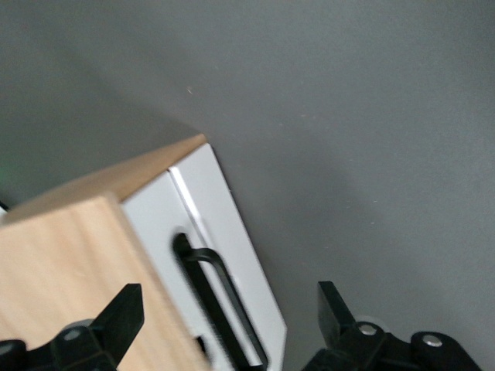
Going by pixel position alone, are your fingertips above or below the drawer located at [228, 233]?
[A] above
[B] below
B
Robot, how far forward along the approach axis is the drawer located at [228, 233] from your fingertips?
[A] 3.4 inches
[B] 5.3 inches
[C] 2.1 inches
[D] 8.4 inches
D
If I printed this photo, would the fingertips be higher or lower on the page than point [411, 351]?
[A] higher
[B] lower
A
